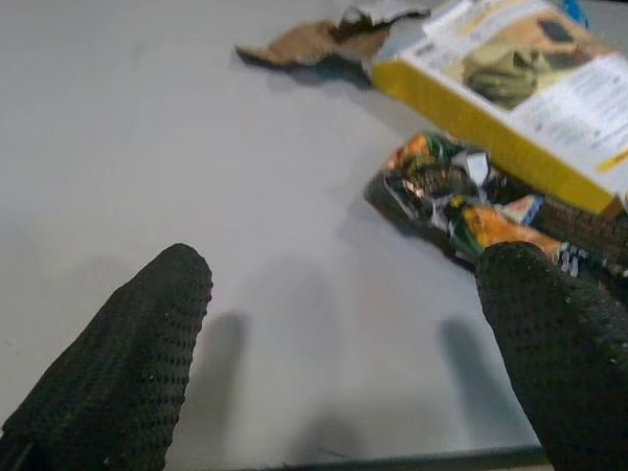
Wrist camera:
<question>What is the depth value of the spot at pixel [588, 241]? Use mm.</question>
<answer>About 160 mm from the camera.</answer>
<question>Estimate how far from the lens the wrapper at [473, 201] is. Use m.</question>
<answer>Maybe 0.165 m.</answer>
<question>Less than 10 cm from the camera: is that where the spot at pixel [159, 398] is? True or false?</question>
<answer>True</answer>
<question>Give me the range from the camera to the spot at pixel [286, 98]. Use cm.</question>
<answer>Around 26.2 cm.</answer>
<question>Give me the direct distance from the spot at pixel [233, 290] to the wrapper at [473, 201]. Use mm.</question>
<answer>I get 96 mm.</answer>
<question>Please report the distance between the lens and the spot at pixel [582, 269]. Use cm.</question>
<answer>14.6 cm.</answer>
